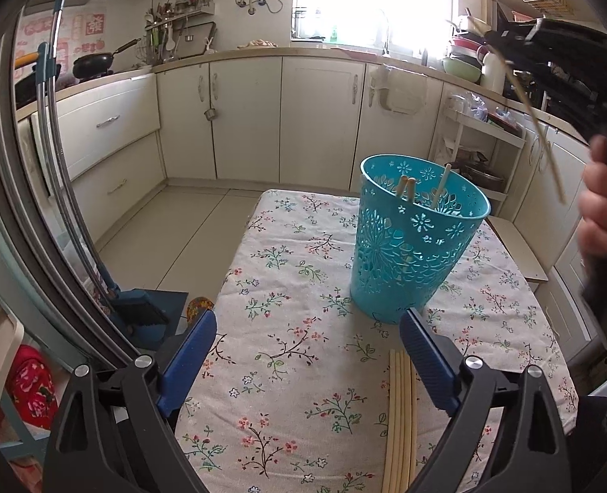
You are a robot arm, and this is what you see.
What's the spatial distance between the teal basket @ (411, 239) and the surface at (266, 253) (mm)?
Straight-line distance, the teal basket @ (411, 239) to the surface at (266, 253): 214 millimetres.
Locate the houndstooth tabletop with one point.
I can't tell, because I don't see any houndstooth tabletop.
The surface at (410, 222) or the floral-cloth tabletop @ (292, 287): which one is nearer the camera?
In the comparison between the surface at (410, 222) and the floral-cloth tabletop @ (292, 287), the closer to the camera is the surface at (410, 222).
